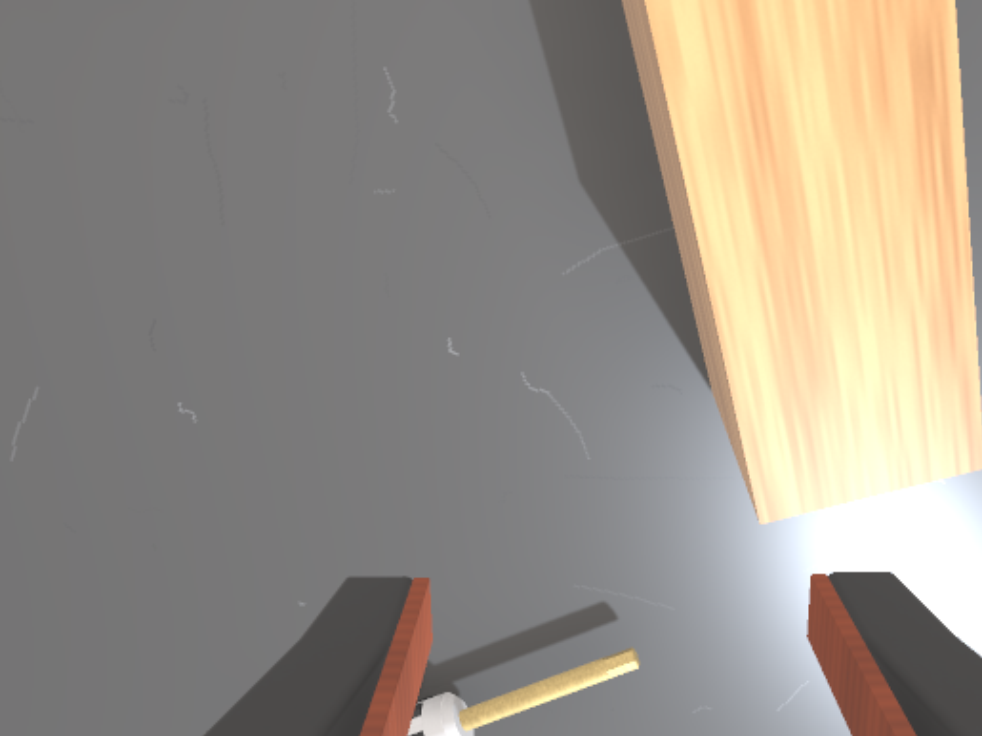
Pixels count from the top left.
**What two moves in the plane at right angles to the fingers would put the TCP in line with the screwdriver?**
4.4 cm left and 12.6 cm down

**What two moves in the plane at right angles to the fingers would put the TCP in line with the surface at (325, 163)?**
6.6 cm left and 5.2 cm up

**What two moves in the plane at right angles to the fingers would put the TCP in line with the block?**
4.0 cm right and 5.0 cm up

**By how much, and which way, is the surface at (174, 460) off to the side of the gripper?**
11.9 cm left

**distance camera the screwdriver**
about 30.9 cm

